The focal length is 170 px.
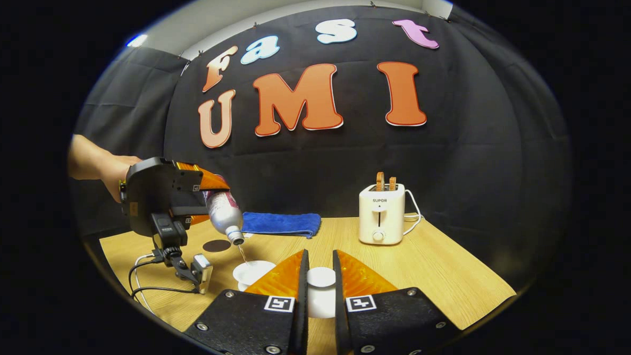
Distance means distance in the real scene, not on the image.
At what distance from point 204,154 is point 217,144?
0.128 metres

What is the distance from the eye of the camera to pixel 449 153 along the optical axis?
0.458 m

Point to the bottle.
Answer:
[224, 215]

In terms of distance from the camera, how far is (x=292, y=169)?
0.648 metres

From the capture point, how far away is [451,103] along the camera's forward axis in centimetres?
40.3

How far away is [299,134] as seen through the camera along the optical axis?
0.609 meters

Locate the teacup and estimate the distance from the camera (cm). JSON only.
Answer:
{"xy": [253, 271], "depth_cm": 24.1}

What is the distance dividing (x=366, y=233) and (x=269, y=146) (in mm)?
502

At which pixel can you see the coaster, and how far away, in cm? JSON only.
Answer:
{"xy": [216, 246], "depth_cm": 41.8}

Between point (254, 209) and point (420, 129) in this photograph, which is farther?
point (254, 209)

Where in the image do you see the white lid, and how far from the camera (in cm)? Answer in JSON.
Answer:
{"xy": [321, 279], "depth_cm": 10.0}

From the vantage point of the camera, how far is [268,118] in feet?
2.044

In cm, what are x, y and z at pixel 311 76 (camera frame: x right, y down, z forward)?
(-1.8, -44.1, 54.2)

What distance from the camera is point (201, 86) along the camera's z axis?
0.704m

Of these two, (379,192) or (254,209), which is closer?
(379,192)

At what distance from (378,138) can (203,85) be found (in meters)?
1.015

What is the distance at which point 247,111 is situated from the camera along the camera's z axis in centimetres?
64.3

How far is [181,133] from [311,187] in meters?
0.928

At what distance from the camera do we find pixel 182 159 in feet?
2.685

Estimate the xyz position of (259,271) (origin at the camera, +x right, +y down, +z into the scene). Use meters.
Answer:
(-0.100, 0.188, 0.243)

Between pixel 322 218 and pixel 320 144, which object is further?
pixel 322 218

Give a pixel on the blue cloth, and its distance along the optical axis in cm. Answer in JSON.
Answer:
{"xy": [280, 223], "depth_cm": 59.5}

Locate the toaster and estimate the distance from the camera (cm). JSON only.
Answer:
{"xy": [380, 215], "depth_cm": 37.7}
